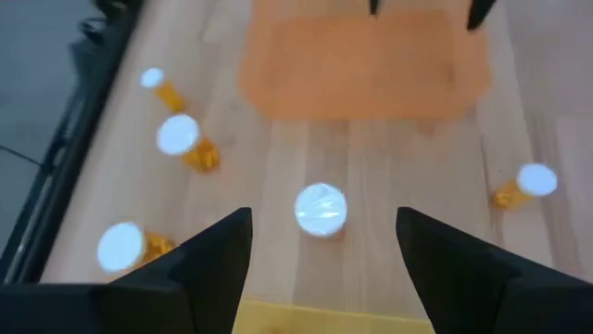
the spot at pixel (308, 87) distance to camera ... 0.38m.
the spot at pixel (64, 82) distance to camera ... 1.69m.
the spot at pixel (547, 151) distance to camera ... 0.30m.
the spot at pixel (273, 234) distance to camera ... 0.32m.
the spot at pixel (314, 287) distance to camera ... 0.29m.
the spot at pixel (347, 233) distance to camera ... 0.31m.
